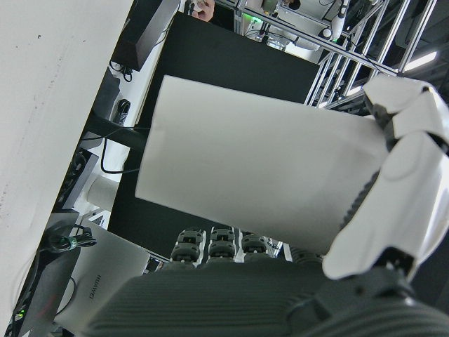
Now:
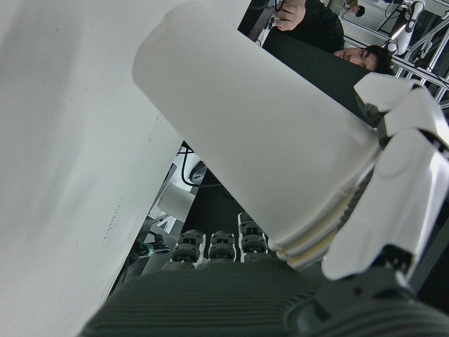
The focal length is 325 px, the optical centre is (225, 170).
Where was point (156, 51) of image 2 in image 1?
out of view
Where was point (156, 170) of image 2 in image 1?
[52, 156]
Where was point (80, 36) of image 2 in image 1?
out of view
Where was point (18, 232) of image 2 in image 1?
out of view
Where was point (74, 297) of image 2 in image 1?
out of view
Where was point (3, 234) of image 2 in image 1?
out of view
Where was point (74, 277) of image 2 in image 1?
out of view
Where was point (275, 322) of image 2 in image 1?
on the gripper
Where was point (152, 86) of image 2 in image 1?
out of view
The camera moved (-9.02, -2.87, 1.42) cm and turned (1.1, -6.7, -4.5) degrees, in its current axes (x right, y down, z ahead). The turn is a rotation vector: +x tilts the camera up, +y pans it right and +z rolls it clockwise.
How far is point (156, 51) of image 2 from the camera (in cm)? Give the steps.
Match in image 1: out of view, so can't triangulate
Depth by eye ≈ 14.9 cm
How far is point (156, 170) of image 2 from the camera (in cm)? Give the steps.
Match in image 1: (52, 156)
Lens distortion: small
Corrected for the turn = (52, 156) rotated by (-1.1, 6.7, 4.5) degrees = (99, 151)
Shift in x = 99 - 156 = -57 px
Pixels from centre = 99 - 225 = -126 px
Depth = (focal length × move right - pixels from centre × move ahead) / shift = (325 × (-9.02) - (-126) × 1.42) / (-57) = (-2931.5 - (-178.92)) / (-57) = -2752.58 / (-57) = 48.3 cm
